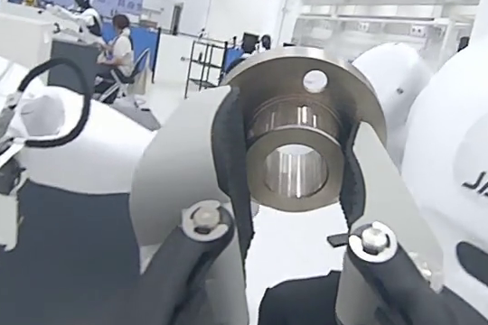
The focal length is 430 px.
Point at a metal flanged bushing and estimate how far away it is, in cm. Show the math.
Position in the image: (302, 104)
Edges: (294, 47), (327, 204)
Apparent size = sqrt((327 - 294)^2 + (204 - 47)^2) = 160 px
True size: about 4.8 cm
Depth = focal length * true size / apparent size = 430 * 4.8 / 160 = 12.9 cm
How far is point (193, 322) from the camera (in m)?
0.08
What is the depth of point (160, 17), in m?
6.95
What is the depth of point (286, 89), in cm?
12.8
